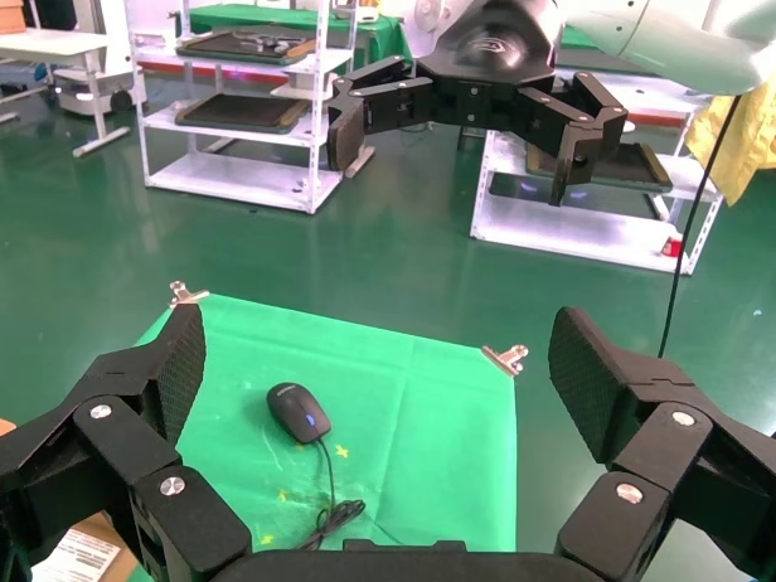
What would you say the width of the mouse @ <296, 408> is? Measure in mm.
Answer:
about 55 mm
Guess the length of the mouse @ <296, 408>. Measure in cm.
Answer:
about 9 cm
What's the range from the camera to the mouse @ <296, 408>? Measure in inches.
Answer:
about 28 in
